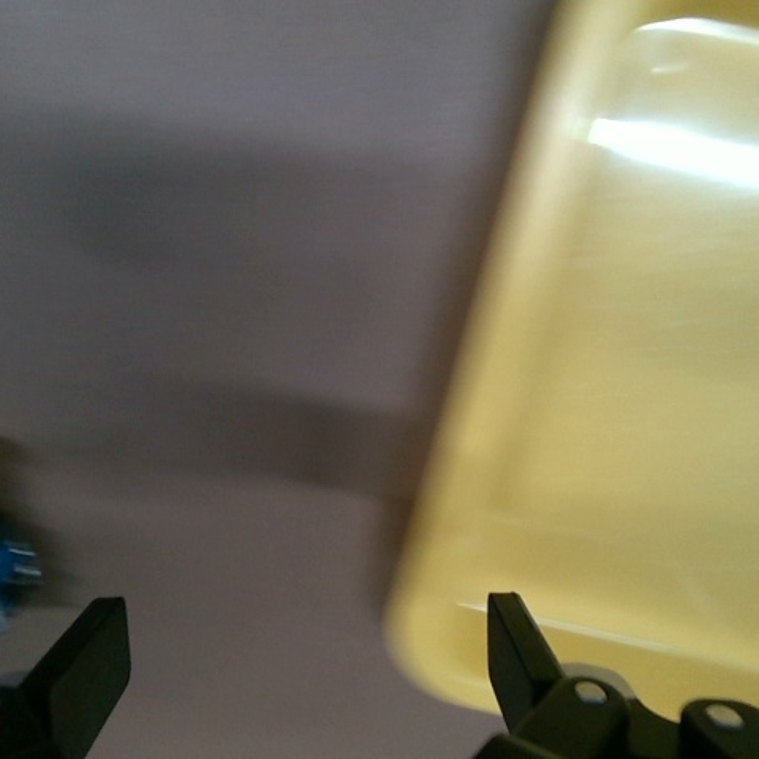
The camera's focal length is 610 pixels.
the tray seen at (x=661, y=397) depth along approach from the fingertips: 5 centimetres
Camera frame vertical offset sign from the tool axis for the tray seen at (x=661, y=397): up
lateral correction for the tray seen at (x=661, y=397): right
